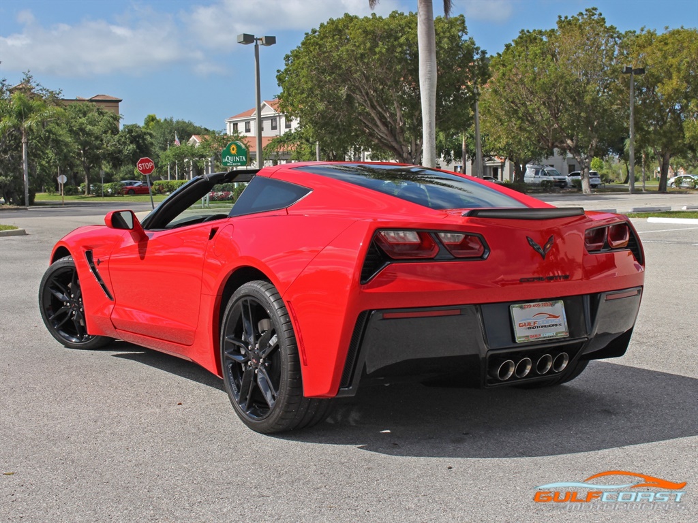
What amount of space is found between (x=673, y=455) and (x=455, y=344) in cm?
112

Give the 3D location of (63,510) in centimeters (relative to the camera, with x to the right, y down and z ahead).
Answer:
(-110, 96, 298)

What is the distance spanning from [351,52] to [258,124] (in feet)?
51.6

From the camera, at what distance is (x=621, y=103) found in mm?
53875

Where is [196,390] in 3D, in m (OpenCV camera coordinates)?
(-0.95, 0.80, 4.81)

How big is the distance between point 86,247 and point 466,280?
339 cm

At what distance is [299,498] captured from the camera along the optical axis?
120 inches

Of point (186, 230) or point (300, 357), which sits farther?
point (186, 230)

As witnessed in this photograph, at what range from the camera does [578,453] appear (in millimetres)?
3520

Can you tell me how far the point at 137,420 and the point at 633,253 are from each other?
2.85 m

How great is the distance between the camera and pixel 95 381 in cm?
508

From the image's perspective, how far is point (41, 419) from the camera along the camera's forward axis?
4.22 metres

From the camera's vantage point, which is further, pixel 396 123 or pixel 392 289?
pixel 396 123

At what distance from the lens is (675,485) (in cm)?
313

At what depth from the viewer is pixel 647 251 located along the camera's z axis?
533 inches

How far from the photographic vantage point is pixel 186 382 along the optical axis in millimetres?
5035

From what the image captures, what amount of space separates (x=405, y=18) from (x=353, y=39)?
10.4ft

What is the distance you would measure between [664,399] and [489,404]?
1022 millimetres

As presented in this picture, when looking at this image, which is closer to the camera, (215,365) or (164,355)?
(215,365)

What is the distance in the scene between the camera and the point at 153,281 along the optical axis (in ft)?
16.0

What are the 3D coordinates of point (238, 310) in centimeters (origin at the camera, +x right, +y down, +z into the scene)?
(-57, 25, 399)

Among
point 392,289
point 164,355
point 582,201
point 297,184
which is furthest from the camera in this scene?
point 582,201

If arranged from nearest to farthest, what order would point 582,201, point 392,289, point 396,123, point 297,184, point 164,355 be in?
point 392,289, point 297,184, point 164,355, point 582,201, point 396,123
